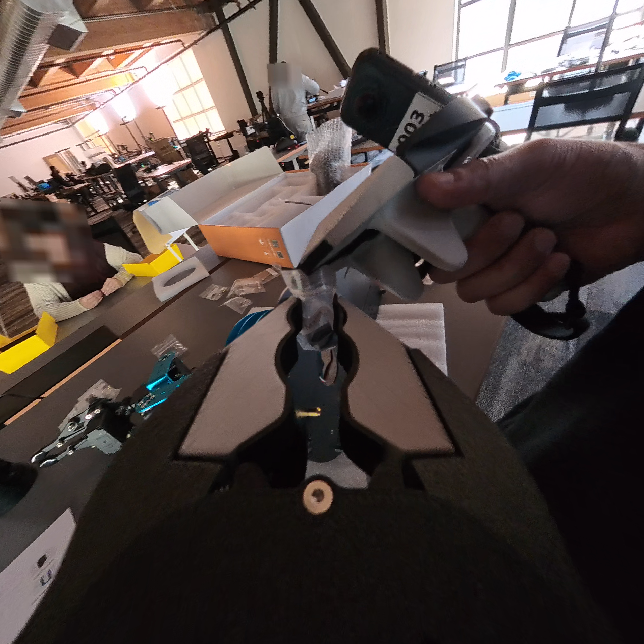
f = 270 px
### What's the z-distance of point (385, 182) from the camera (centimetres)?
~11.7 centimetres

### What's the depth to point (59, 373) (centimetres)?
~49.7 centimetres

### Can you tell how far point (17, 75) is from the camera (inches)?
~151.3 inches

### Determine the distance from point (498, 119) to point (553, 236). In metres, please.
~2.688 metres

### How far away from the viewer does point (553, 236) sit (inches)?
~5.7 inches

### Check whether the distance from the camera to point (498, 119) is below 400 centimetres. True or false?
true

